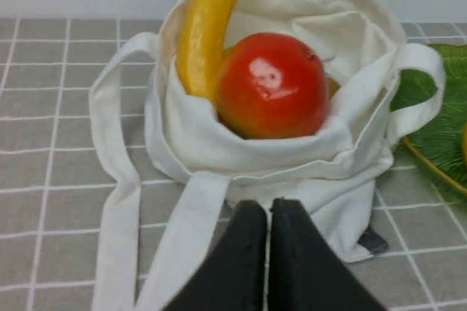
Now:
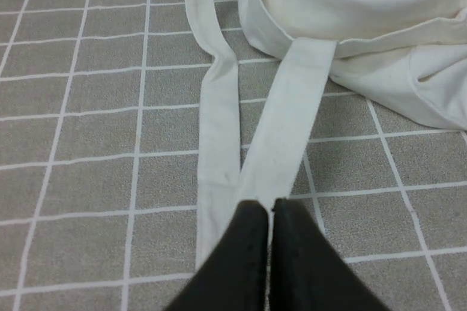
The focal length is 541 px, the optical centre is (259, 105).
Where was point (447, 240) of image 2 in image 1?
out of view
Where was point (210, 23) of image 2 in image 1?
[116, 144]
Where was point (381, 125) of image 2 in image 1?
hidden
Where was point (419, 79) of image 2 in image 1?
hidden
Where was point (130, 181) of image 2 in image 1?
out of view
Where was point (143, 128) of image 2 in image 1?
[39, 256]
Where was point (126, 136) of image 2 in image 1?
[21, 265]
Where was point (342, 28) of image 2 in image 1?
[236, 165]
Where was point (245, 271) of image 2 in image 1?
on the gripper
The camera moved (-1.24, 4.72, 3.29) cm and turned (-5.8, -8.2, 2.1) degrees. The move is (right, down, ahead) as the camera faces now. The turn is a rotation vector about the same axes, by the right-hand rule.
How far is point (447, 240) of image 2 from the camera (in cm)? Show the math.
Match in image 1: out of view, so can't triangulate
Depth by eye ≈ 26.6 cm
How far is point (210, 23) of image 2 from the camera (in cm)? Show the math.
Match in image 1: (116, 144)
Lens distortion: small
Corrected for the turn = (116, 144) rotated by (5.8, 8.2, -2.1) degrees = (197, 92)
Parallax in y = 92 - 23 = 69 px
Pixels from centre = 92 - 105 = -13 px
Depth = (focal length · move down - pixels from centre · move ahead) / parallax = (541 · 4.72 - (-13) · 3.29) / 69 = (2553.52 - (-42.77)) / 69 = 2596.29 / 69 = 37.6 cm
